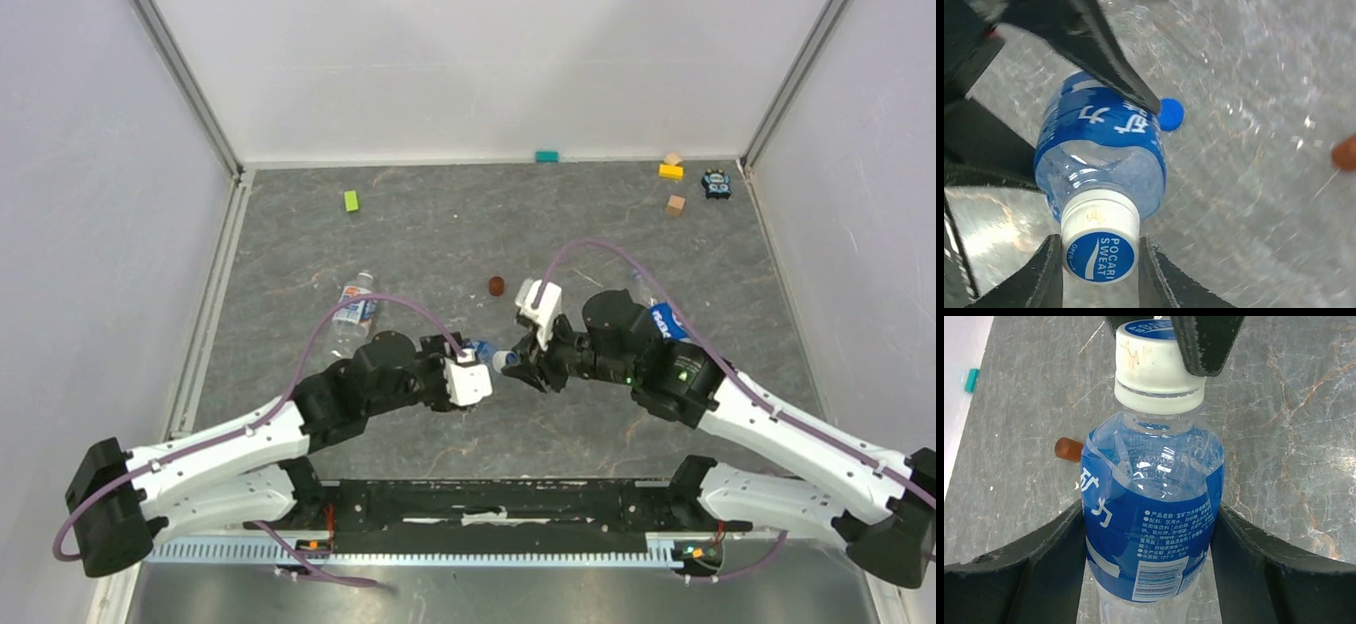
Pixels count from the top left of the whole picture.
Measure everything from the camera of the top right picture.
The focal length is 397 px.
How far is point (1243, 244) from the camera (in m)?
0.35
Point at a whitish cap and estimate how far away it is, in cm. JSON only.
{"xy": [1100, 243], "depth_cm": 14.0}
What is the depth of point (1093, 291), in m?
0.35
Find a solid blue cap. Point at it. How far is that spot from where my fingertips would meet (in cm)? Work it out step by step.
Where the fingertips would meet: at (1102, 243), depth ≈ 15.0 cm
Solid blue cap: at (1170, 113), depth ≈ 37.5 cm
Forward = object depth - fingertip depth = 37.5 - 15.0 = 22.5 cm
Right of the fingertips ≈ 6.2 cm
Down from the fingertips ≈ -9.7 cm
Total distance = sqrt(forward^2 + right^2 + down^2) = sqrt(22.5^2 + 6.2^2 + (-9.7)^2) = 25.3 cm
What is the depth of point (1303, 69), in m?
0.40
